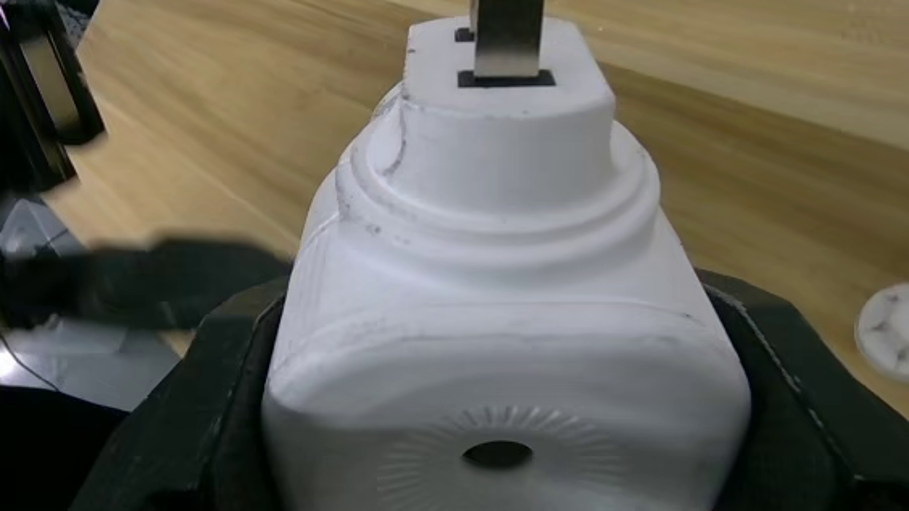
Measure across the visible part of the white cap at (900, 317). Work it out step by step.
Physical size ≈ 2.9 cm
Endpoints: (900, 284), (900, 379)
Apparent size = 379 - 284 = 95 px
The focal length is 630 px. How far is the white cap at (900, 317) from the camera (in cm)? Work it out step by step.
Distance = focal length * physical size / apparent size = 630 * 2.9 / 95 = 19.2 cm
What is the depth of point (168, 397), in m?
0.065
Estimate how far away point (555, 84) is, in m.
0.068
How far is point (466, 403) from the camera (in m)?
0.064
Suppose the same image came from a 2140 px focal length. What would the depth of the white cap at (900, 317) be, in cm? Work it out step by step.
Distance = focal length * physical size / apparent size = 2140 * 2.9 / 95 = 65.3 cm
